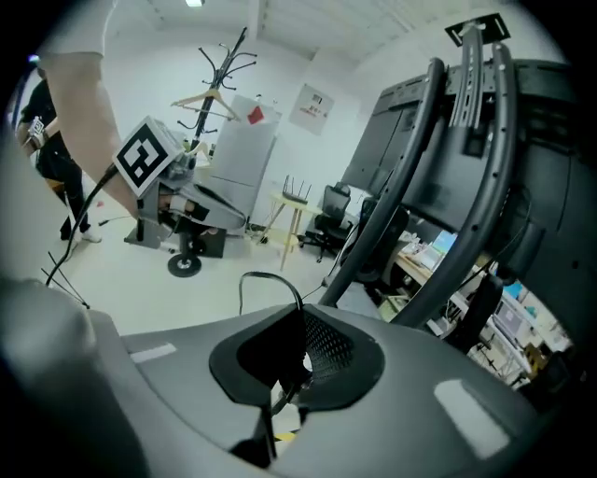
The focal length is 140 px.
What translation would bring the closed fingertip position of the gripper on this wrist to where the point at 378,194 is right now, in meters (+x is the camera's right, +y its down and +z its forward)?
(0.294, -0.209, 0.359)

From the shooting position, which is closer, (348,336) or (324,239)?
(348,336)

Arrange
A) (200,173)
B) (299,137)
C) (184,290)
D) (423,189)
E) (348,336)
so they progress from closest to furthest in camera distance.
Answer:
1. (348,336)
2. (423,189)
3. (184,290)
4. (200,173)
5. (299,137)

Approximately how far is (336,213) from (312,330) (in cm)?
220.7

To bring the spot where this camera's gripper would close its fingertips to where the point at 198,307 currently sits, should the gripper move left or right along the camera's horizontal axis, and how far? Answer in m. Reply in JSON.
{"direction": "left", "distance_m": 0.647}

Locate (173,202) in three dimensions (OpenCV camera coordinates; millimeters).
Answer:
(-156, -44, 139)

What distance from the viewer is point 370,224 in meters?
0.327

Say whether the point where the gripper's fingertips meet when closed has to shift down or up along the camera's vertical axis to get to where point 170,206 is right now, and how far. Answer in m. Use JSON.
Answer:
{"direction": "up", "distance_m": 0.092}

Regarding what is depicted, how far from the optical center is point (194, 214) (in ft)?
0.506

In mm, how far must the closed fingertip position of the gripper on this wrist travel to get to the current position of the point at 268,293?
1110

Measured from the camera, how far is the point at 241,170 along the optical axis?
1.287 metres

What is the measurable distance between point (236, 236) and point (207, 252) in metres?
0.514

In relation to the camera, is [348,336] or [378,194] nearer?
[348,336]

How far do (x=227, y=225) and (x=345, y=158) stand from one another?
223.4 centimetres

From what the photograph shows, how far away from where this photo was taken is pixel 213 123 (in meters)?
1.302

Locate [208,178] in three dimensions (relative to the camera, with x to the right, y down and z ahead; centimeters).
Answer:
(-90.0, -57.9, 120.1)

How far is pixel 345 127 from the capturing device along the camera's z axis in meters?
1.696

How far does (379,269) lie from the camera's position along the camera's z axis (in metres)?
0.950

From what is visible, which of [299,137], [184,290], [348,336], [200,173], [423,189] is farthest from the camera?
[299,137]

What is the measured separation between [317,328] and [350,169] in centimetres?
77.6

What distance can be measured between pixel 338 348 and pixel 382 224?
321 millimetres

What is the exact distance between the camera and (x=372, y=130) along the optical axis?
579 mm

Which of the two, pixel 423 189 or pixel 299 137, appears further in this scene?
pixel 299 137

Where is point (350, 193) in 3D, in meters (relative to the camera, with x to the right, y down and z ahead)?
(0.799, -0.687, 2.104)

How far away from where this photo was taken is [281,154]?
1678 mm

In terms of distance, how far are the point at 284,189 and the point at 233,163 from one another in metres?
0.588

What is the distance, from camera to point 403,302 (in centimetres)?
127.9
